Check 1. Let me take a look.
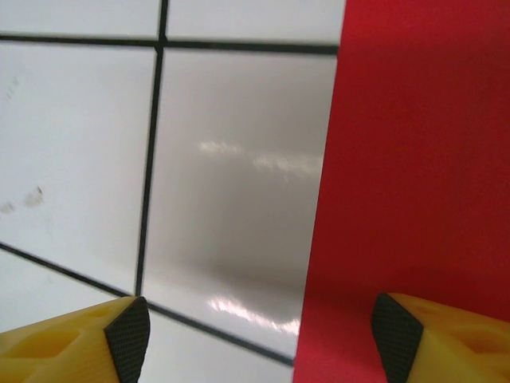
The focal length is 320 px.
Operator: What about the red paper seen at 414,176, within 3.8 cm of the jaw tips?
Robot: No.
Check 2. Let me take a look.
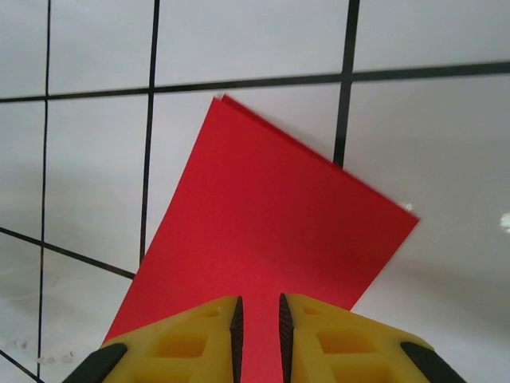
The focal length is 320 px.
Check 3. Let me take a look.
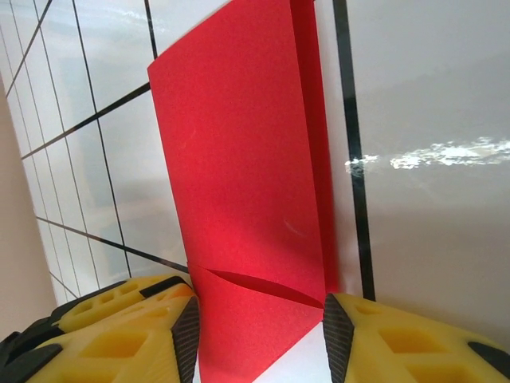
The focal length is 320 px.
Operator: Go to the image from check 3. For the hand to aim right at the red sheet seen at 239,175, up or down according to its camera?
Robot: Up.
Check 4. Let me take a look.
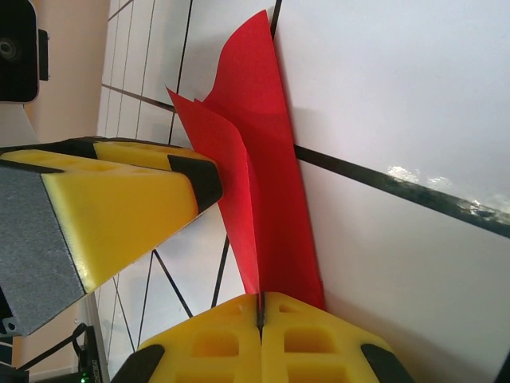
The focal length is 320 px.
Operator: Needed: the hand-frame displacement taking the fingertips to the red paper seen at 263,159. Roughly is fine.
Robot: Right: 0 cm, up: 3 cm and forward: 4 cm.
